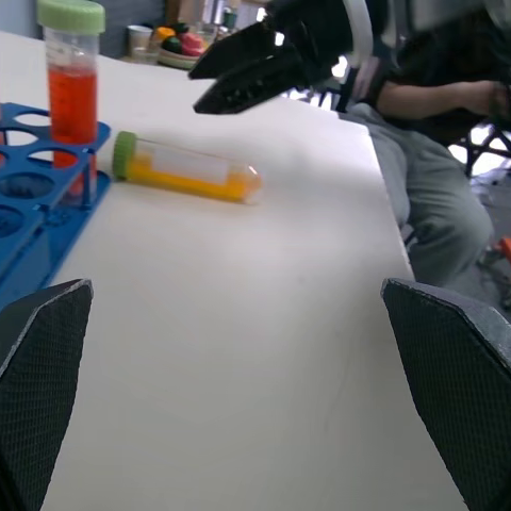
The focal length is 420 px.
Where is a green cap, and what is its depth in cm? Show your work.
Position in the image: (75, 16)
Opposite edges: (38, 17), (104, 17)
Size in the image = 104 - 38 = 66 px
Physical size: about 3.6 cm
Depth = focal length * physical size / size in the image = 420 * 3.6 / 66 = 22.9 cm
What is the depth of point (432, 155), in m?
1.04
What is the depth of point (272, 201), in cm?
33.8
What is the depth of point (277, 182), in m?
0.37
